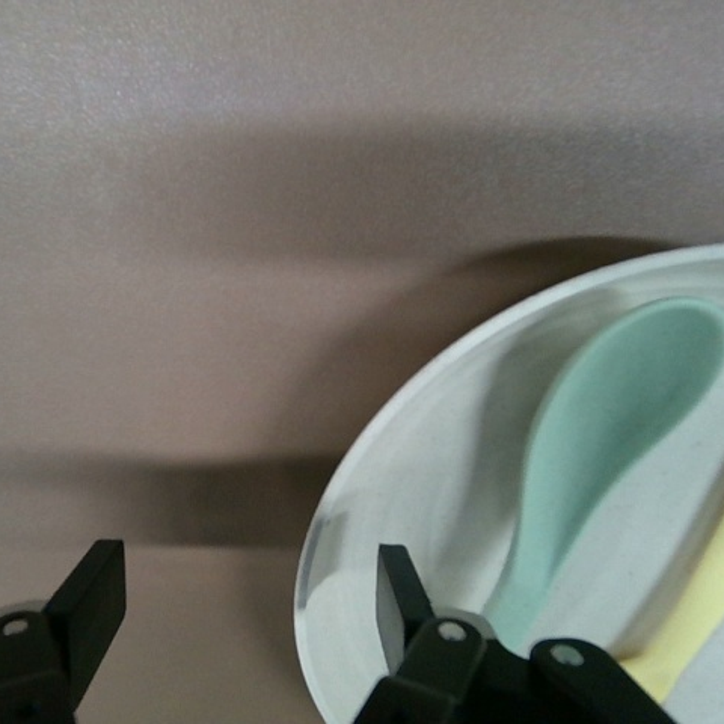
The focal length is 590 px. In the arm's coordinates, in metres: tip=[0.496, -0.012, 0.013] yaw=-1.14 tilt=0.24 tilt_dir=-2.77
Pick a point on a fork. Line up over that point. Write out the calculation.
Fork: at (723, 589)
Going straight down, the gripper lands at: (254, 547)
Error right in the picture ≈ 0.142 m
Error up in the picture ≈ -0.010 m
Picture right, in the arm's axes = (cos(yaw), sin(yaw)) = (cos(-1.14), sin(-1.14)) = (0.418, -0.909)
Picture up, in the arm's axes = (-sin(yaw), cos(yaw)) = (0.909, 0.418)
Move = error right × picture right + error up × picture up = 0.142 × (0.418, -0.909) + (-0.010) × (0.909, 0.418) = (0.050, -0.133) m
Target = tip + move = (0.496, -0.012) + (0.050, -0.133) = (0.546, -0.145) m
Distance to move = √(0.050² + (-0.133)²) = 0.142 m
Lined up before moving (within 0.02 m)? 0.142 ≥ 0.02, so no
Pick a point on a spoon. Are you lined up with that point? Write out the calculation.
Spoon: at (599, 438)
Going straight down, the gripper lands at: (254, 547)
Error right in the picture ≈ 0.094 m
Error up in the picture ≈ 0.044 m
Picture right, in the arm's axes = (cos(yaw), sin(yaw)) = (cos(-1.14), sin(-1.14)) = (0.418, -0.909)
Picture up, in the arm's axes = (-sin(yaw), cos(yaw)) = (0.909, 0.418)
Move = error right × picture right + error up × picture up = 0.094 × (0.418, -0.909) + 0.044 × (0.909, 0.418) = (0.079, -0.067) m
Target = tip + move = (0.496, -0.012) + (0.079, -0.067) = (0.575, -0.079) m
Distance to move = √(0.079² + (-0.067)²) = 0.104 m
Lined up (within 0.02 m)? 0.104 ≥ 0.02, so no
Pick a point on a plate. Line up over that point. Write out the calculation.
Plate: at (433, 483)
Going straight down, the gripper lands at: (254, 547)
Error right in the picture ≈ 0.054 m
Error up in the picture ≈ 0.025 m
Picture right, in the arm's axes = (cos(yaw), sin(yaw)) = (cos(-1.14), sin(-1.14)) = (0.418, -0.909)
Picture up, in the arm's axes = (-sin(yaw), cos(yaw)) = (0.909, 0.418)
Move = error right × picture right + error up × picture up = 0.054 × (0.418, -0.909) + 0.025 × (0.909, 0.418) = (0.045, -0.039) m
Target = tip + move = (0.496, -0.012) + (0.045, -0.039) = (0.541, -0.051) m
Distance to move = √(0.045² + (-0.039)²) = 0.060 m
Lined up before moving (within 0.02 m)? 0.060 ≥ 0.02, so no
